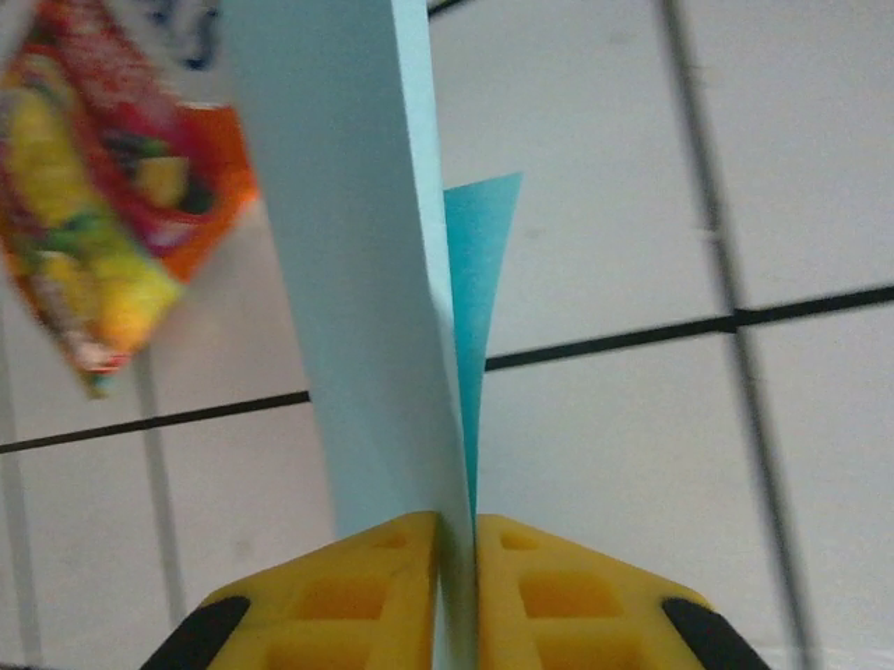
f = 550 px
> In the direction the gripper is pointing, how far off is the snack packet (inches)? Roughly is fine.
4 inches.
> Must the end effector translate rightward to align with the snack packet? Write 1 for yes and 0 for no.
0
